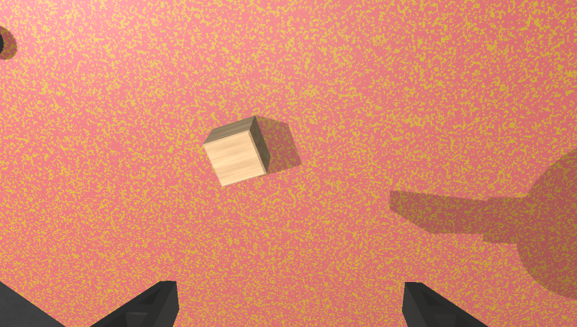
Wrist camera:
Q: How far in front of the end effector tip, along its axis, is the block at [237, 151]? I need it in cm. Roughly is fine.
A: about 9 centimetres
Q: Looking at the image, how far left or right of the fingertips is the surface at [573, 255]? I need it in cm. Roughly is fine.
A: right 18 centimetres
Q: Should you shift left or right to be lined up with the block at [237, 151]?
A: left
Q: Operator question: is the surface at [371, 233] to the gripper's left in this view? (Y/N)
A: N
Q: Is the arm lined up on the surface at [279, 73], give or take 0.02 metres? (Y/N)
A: N
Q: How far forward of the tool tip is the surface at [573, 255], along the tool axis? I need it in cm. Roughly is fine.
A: about 12 centimetres
